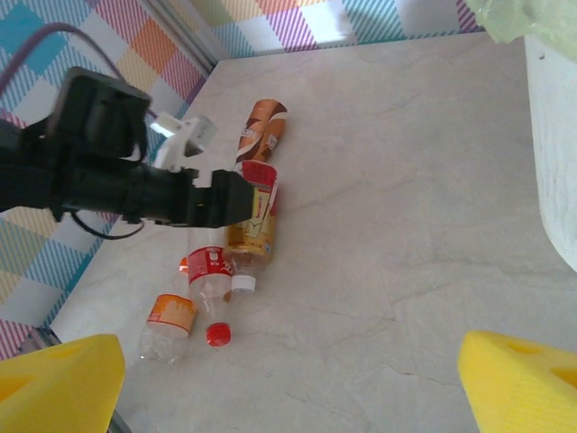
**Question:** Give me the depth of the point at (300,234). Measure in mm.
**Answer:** It's roughly 492 mm from the lens.

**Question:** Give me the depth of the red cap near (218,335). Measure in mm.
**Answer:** It's roughly 433 mm from the lens.

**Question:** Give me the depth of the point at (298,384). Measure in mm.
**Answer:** It's roughly 394 mm from the lens.

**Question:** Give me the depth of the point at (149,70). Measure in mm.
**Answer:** It's roughly 811 mm from the lens.

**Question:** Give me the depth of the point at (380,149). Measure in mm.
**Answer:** It's roughly 490 mm from the lens.

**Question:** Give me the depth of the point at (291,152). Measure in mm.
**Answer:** It's roughly 581 mm from the lens.

